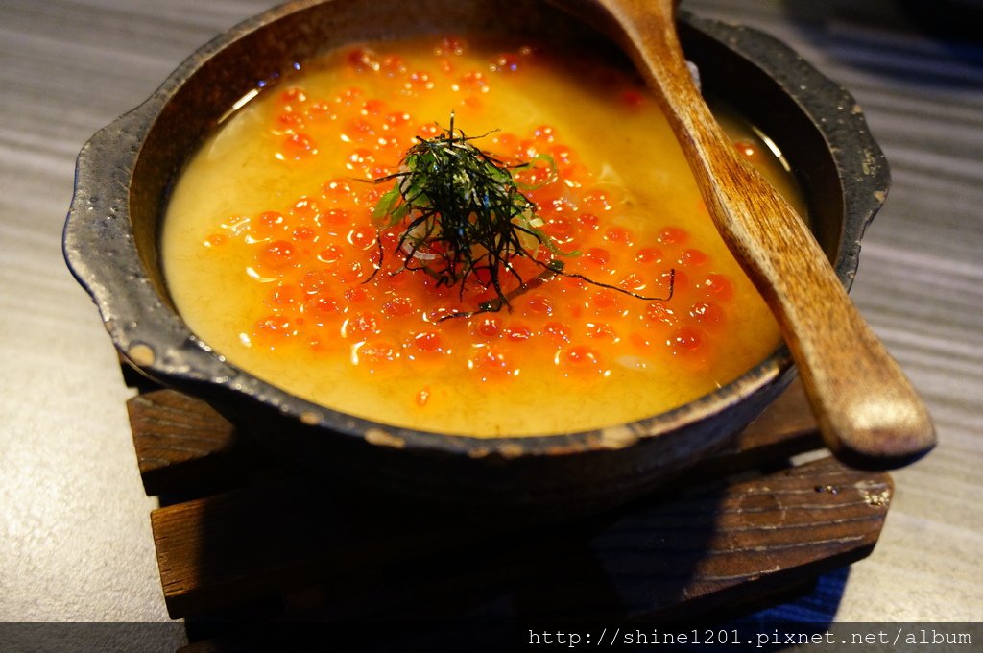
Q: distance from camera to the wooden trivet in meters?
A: 0.250 m.
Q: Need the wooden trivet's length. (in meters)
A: 0.141 m.
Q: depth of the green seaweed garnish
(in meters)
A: 0.245 m.
